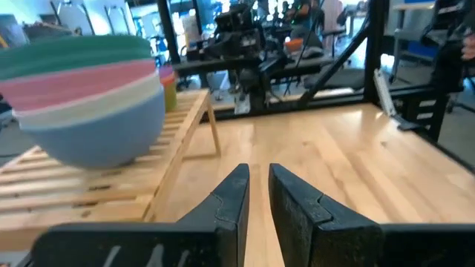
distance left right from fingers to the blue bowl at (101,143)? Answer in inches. That's 5.6 in left.
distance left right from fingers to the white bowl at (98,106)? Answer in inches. That's 5.4 in left.
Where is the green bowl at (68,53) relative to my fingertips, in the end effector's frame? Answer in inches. Move the gripper 5.8 in left, 2.1 in up and 4.1 in forward.
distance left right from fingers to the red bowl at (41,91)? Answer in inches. That's 6.6 in left.
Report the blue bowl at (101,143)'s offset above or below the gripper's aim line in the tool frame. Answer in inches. In the gripper frame, the vertical correction needed to align with the blue bowl at (101,143) is 1.1 in down.
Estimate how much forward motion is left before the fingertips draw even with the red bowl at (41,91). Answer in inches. Roughly 3.6 in.
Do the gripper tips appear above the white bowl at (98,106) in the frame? No.
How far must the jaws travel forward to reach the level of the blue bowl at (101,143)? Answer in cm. 11.4 cm from the fingertips.
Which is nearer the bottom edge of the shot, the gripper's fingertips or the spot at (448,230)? The spot at (448,230) is nearer the bottom of the shot than the gripper's fingertips.
